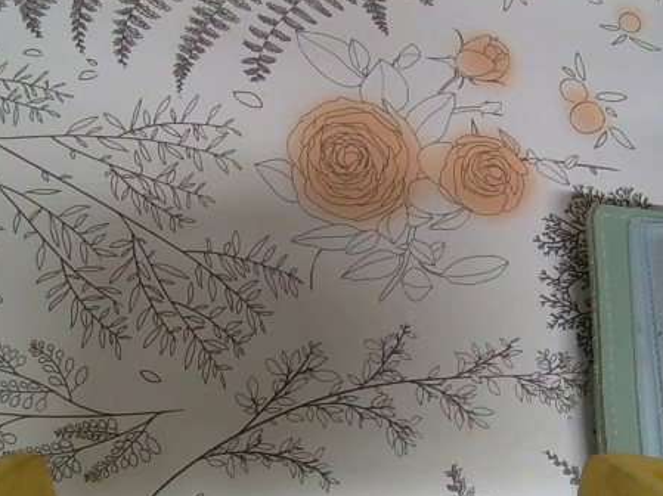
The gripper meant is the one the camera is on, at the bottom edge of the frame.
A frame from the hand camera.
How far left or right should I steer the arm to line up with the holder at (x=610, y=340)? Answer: 3.1 inches to the right
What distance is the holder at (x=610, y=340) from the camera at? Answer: around 6.4 inches
